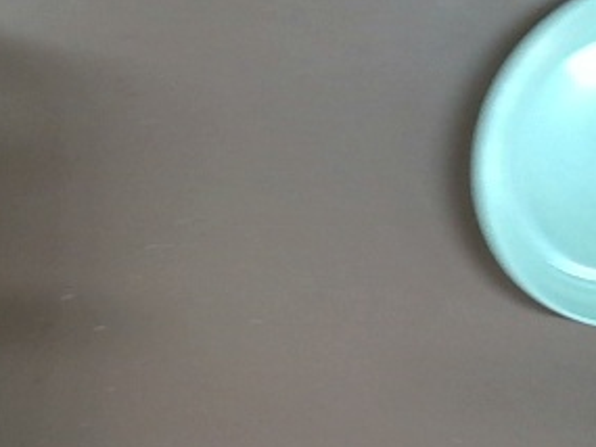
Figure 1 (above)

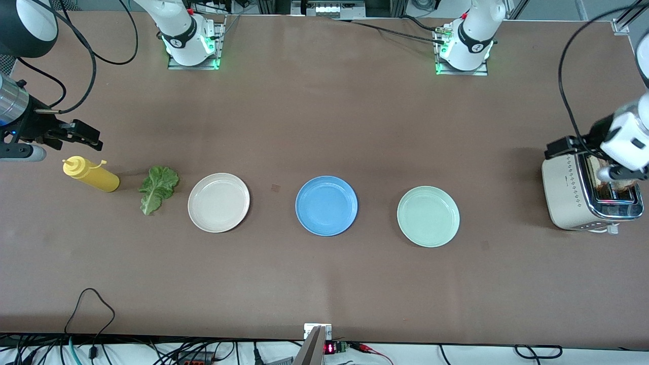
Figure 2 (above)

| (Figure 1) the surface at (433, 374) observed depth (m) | 0.508 |
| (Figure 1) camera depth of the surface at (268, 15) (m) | 0.457 |
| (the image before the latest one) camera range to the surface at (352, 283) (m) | 0.492 |
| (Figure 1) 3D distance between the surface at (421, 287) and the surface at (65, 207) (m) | 0.217 |
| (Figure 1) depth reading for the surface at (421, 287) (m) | 0.496 |
